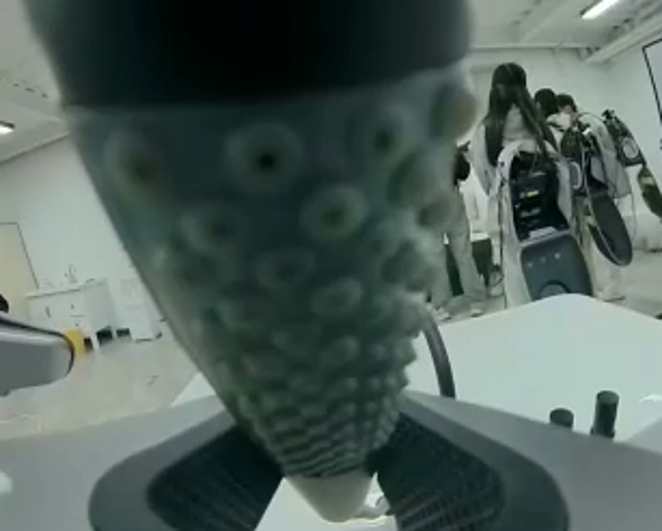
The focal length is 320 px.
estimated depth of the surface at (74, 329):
3.3 m.
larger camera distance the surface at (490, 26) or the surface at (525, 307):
The surface at (490, 26).
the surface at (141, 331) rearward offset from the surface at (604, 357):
2.8 m.
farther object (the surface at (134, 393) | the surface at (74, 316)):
The surface at (74, 316).
